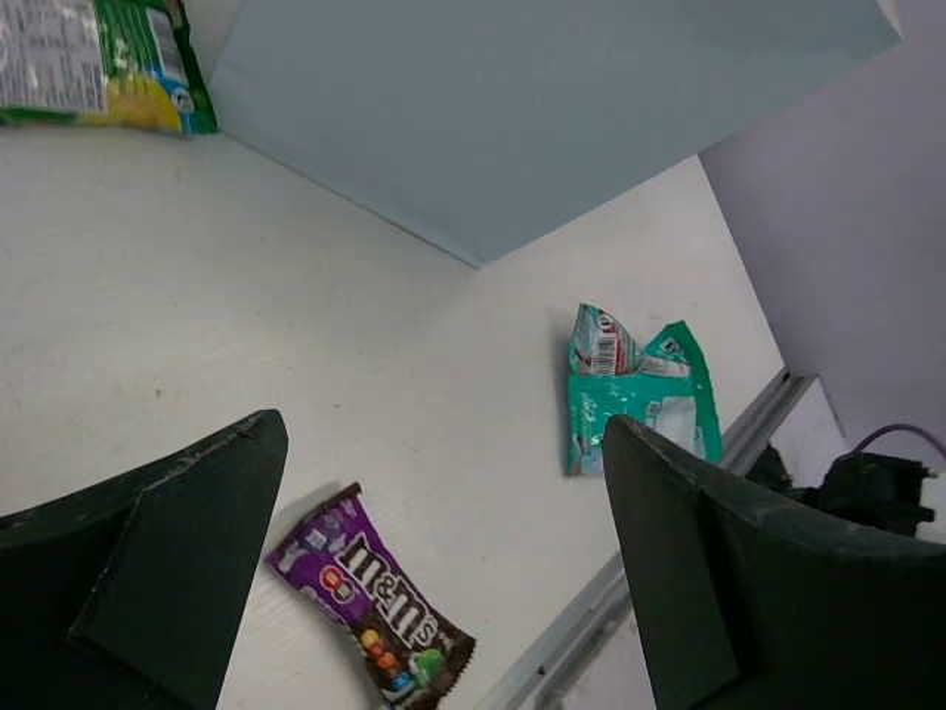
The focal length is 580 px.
Comparing the teal packet at (658, 385) with the green packet at (90, 62), the fingertips are nearer to the green packet.
